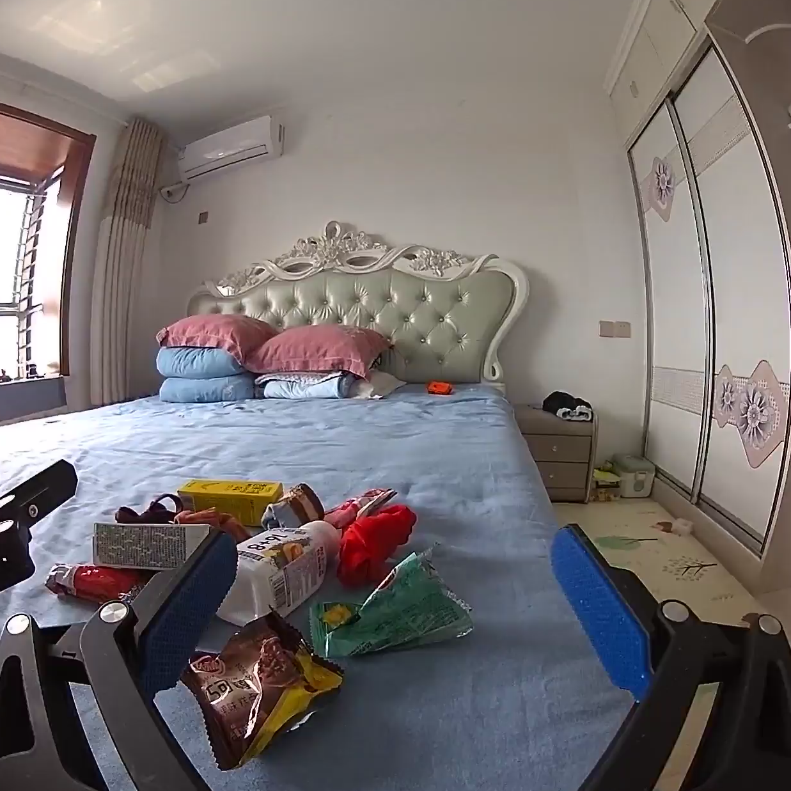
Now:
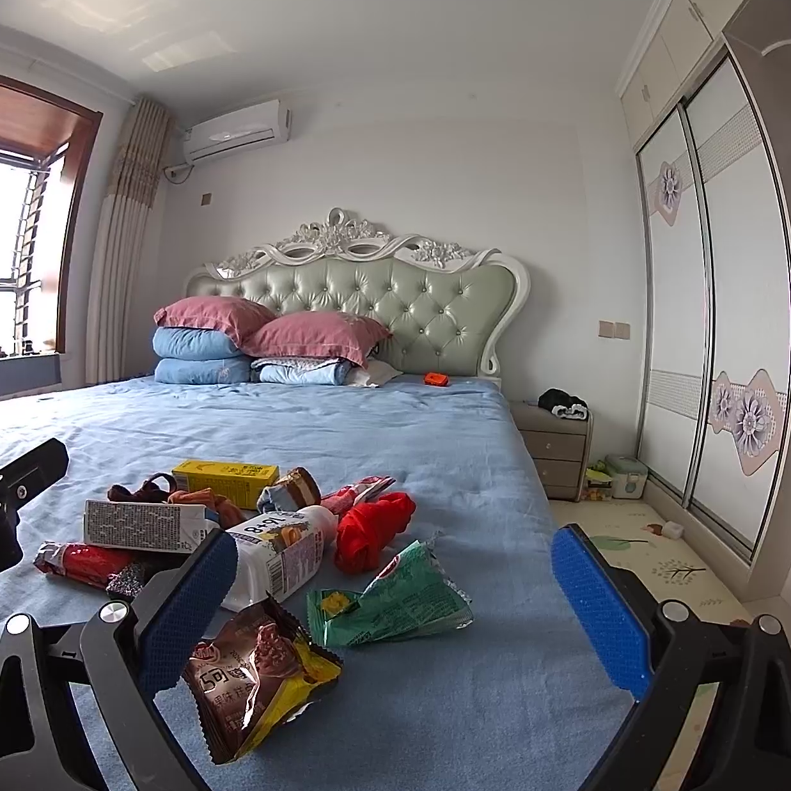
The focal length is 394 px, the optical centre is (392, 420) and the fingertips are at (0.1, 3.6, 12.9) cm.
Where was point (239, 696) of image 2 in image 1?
[243, 705]
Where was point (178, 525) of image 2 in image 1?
[184, 545]
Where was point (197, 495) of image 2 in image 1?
[202, 515]
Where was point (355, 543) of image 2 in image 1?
[357, 556]
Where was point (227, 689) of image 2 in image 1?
[232, 699]
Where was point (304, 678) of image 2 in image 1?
[304, 687]
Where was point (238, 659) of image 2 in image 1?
[243, 671]
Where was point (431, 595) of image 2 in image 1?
[431, 605]
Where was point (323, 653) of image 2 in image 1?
[325, 663]
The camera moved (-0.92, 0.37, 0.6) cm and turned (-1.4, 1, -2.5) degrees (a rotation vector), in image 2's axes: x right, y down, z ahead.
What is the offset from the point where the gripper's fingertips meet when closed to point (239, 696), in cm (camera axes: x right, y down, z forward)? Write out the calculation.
Match in image 1: (243, 705)
Lens distortion: too large to triangulate
Depth ≈ 13.4 cm
Right of the camera ≈ -6.8 cm
Down from the camera ≈ 12.3 cm
Offset = (right, down, depth) − fingertips = (-6.8, 12.3, 13.4) − (0.1, 3.6, 12.9) = (-6.9, 8.7, 0.5) cm
Between the fingers? no
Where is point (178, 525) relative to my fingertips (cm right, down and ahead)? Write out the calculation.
Match in image 1: (184, 545)
Lens distortion: too large to triangulate
Depth ≈ 25.5 cm
Right of the camera ≈ -15.9 cm
Down from the camera ≈ 7.8 cm
Offset = (right, down, depth) − fingertips = (-15.9, 7.8, 25.5) − (0.1, 3.6, 12.9) = (-16.0, 4.2, 12.6) cm
Between the fingers? no
